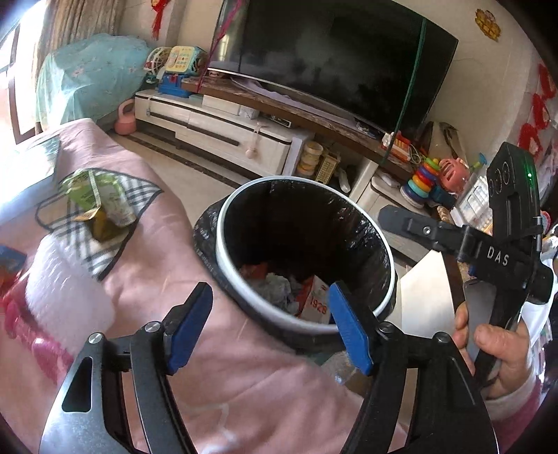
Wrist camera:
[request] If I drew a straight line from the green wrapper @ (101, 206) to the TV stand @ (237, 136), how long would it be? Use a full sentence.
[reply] The TV stand @ (237, 136) lies at a distance from the green wrapper @ (101, 206) of about 0.938 m.
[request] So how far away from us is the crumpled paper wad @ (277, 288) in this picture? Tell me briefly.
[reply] The depth of the crumpled paper wad @ (277, 288) is 0.258 m.
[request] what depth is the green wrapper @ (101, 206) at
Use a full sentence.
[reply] The estimated depth of the green wrapper @ (101, 206) from the camera is 0.155 m.
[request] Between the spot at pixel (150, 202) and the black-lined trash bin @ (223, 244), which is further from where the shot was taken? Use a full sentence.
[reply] Between the black-lined trash bin @ (223, 244) and the spot at pixel (150, 202), the more distant from the lens is the spot at pixel (150, 202).
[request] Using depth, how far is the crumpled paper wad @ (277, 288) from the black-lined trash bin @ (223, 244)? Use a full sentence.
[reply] distance from the crumpled paper wad @ (277, 288) to the black-lined trash bin @ (223, 244) is roughly 0.110 m
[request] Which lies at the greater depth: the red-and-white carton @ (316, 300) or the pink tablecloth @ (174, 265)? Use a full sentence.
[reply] Of the two, the red-and-white carton @ (316, 300) and the pink tablecloth @ (174, 265), the farther is the red-and-white carton.
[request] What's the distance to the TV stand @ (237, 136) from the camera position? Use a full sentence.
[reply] Seen from the camera, the TV stand @ (237, 136) lies at a depth of 0.986 m.
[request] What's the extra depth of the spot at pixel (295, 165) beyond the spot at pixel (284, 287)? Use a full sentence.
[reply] The distance from the camera to the spot at pixel (295, 165) minus the distance to the spot at pixel (284, 287) comes out to 0.725 m.
